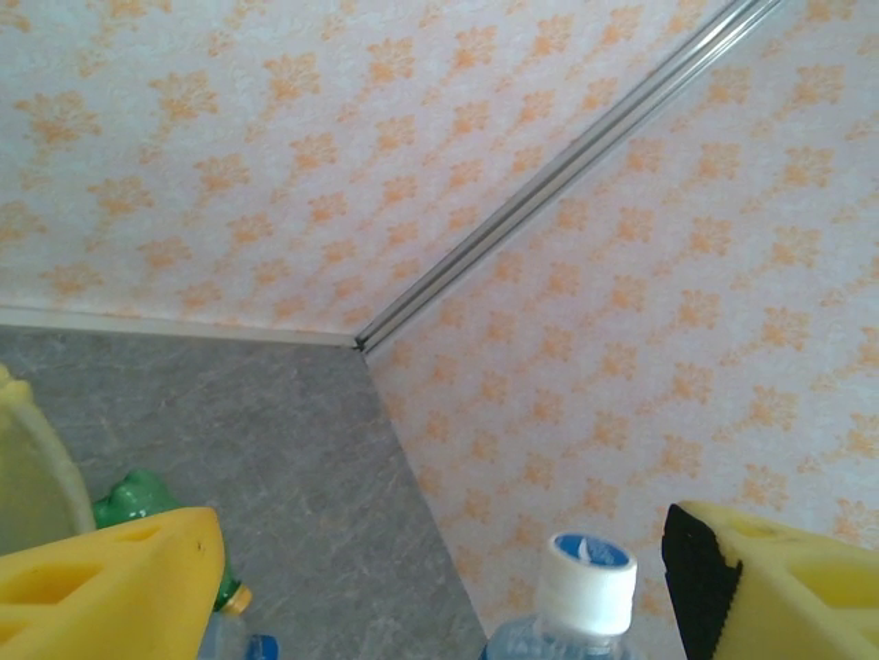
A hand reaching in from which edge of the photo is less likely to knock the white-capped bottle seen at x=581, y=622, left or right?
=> left
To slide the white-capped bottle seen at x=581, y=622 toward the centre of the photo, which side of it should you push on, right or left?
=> right
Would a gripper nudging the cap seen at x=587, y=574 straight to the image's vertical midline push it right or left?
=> left
